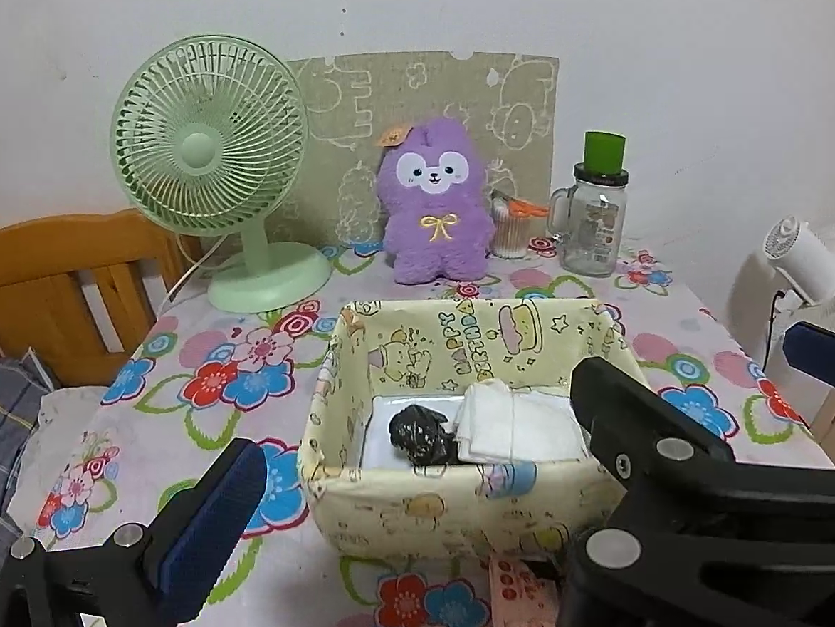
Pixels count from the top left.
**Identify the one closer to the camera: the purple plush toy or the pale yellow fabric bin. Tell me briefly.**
Should be the pale yellow fabric bin.

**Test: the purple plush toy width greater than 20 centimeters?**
no

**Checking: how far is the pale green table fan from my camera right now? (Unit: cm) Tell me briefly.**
Approximately 33.3 centimeters.

